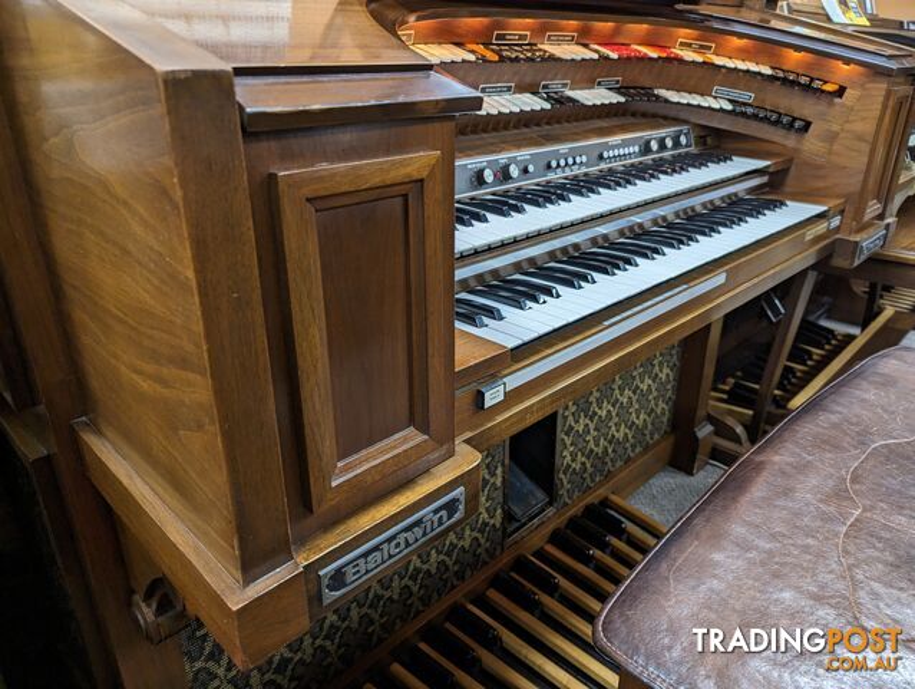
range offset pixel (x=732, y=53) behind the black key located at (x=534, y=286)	62.1 centimetres.
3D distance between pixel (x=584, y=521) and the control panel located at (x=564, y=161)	61.7 centimetres.
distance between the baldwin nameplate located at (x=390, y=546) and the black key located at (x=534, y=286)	50.1 centimetres.
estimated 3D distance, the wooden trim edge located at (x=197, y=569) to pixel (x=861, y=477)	74.5 centimetres.
